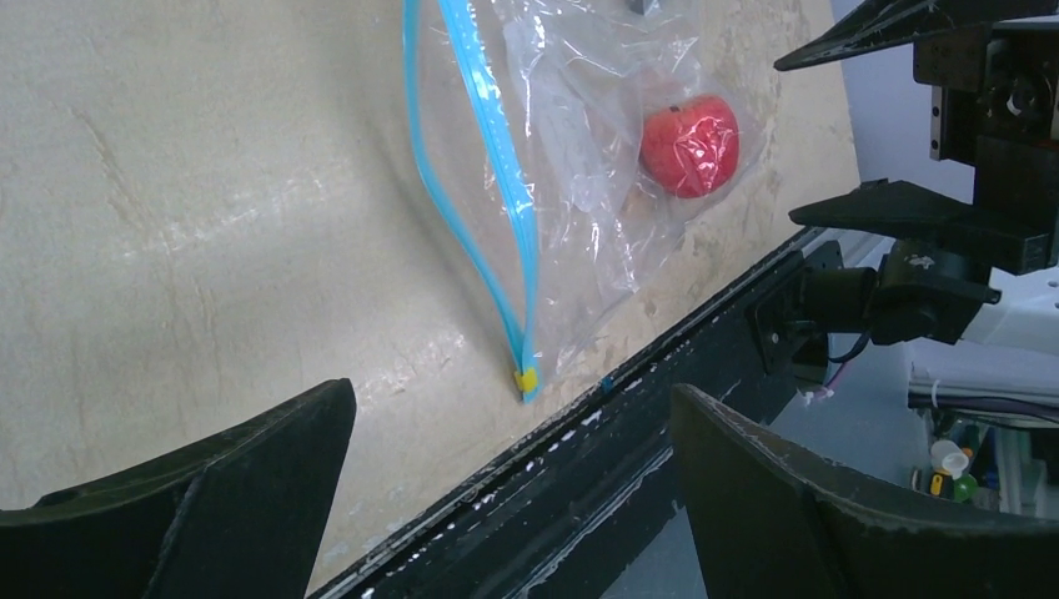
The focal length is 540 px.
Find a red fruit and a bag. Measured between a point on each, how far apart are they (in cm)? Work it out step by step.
Red fruit: pixel (689, 150), depth ≈ 35.3 cm
Bag: pixel (616, 144), depth ≈ 37.5 cm
Difference across the image ≈ 4.6 cm
Depth difference = 37.5 − 35.3 = 2.2 cm
Total distance = √(difference across the image² + depth difference²) = √(4.6² + 2.2²) = 5.1 cm
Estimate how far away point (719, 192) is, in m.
0.460
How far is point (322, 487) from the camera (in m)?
0.124
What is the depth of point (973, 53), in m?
0.267
